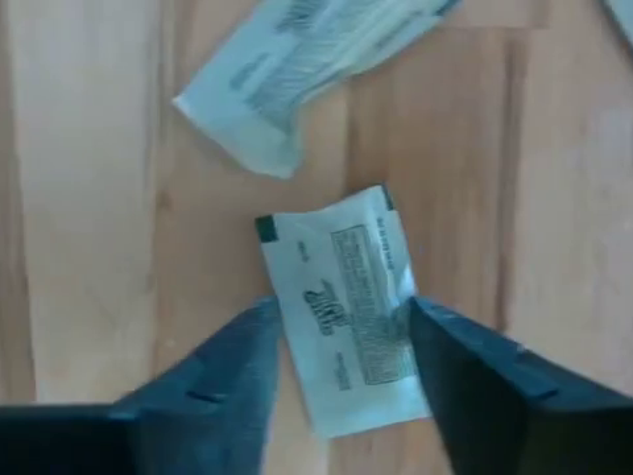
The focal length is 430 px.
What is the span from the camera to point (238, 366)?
70mm

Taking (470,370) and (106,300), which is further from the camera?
(106,300)

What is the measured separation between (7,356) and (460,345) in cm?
10.8

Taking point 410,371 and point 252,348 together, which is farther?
point 410,371

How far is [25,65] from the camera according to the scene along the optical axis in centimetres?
9.1

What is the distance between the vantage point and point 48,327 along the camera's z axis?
0.339 feet

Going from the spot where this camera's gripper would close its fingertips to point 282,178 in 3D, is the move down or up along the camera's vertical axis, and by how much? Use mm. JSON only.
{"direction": "up", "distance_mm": 32}

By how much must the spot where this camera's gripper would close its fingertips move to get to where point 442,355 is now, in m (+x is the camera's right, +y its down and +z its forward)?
(0.016, 0.005, -0.023)

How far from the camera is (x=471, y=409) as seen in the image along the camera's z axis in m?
0.075

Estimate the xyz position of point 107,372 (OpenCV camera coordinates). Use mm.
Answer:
(-52, 34, 105)

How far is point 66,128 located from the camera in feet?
0.305

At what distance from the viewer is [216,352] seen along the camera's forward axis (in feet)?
0.242

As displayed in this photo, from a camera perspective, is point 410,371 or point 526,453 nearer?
point 526,453

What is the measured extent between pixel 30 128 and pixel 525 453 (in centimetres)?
11.3

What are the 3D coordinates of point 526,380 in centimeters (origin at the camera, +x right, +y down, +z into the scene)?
(3.2, 2.1, 6.4)

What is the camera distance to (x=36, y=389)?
0.107 m

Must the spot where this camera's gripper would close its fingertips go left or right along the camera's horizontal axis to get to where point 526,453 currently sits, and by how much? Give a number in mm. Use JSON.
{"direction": "right", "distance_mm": 21}

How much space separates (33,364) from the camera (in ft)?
0.346

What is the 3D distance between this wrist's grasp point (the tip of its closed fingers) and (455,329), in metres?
0.030

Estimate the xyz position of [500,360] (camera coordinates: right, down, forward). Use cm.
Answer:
(3.1, 2.1, 7.1)

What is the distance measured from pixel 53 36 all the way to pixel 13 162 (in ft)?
0.096

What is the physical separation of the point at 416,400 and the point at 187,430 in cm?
7.0

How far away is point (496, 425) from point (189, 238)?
7.1 cm

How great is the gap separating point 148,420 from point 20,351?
0.090 meters

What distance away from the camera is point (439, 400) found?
89 millimetres
